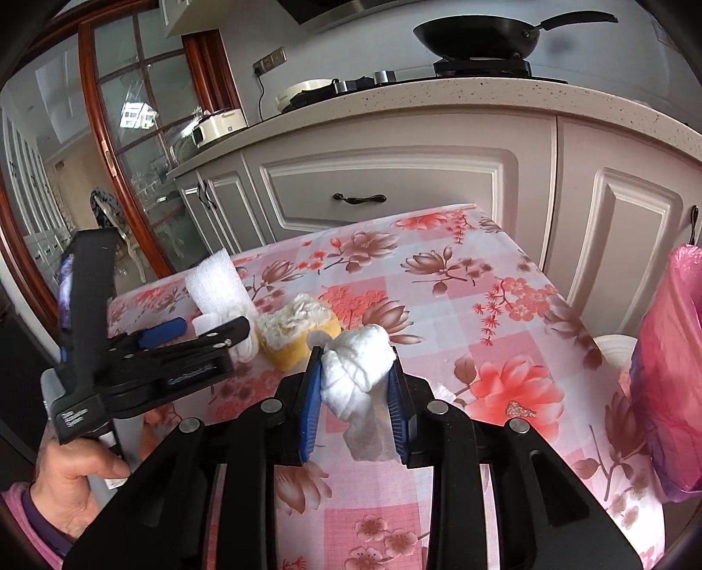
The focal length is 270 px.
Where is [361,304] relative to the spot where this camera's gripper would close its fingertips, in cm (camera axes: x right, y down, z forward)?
(0.7, -2.3, 13.8)

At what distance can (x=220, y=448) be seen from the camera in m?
0.06

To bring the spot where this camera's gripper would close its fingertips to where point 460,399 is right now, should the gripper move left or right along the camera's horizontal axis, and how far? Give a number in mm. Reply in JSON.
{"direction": "right", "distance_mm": 73}

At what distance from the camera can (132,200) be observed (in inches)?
39.81

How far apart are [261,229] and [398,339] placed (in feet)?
2.49

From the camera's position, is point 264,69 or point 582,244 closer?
point 582,244

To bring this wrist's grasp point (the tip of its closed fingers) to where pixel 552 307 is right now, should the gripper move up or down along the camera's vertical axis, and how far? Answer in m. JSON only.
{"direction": "up", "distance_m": 0.020}

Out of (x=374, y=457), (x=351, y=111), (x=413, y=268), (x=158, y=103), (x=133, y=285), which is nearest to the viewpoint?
(x=374, y=457)

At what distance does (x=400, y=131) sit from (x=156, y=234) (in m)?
1.49

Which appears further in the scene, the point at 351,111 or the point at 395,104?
the point at 351,111

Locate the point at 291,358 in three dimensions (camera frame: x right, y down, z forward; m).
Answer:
(-0.050, 0.056, 0.212)

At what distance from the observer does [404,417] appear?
0.242 ft

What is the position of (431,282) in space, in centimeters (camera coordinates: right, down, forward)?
(8.0, -0.8, 26.8)

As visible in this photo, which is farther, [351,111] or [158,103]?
[158,103]

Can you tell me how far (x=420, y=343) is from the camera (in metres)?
0.21

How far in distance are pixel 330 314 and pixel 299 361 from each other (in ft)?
0.16

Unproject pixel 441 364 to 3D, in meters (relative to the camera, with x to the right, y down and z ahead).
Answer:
(0.067, 0.057, 0.194)

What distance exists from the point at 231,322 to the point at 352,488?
0.482 feet

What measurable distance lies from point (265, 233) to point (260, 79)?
0.98 m

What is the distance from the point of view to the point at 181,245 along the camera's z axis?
1.42 meters

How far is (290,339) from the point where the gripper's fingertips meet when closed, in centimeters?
9.5

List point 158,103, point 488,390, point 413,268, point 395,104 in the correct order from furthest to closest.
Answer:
point 158,103, point 395,104, point 413,268, point 488,390

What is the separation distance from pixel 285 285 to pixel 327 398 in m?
0.23

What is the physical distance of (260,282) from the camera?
344 mm

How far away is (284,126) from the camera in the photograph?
1.563 feet

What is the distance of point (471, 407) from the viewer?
159 millimetres

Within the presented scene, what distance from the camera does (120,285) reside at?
2.40 m
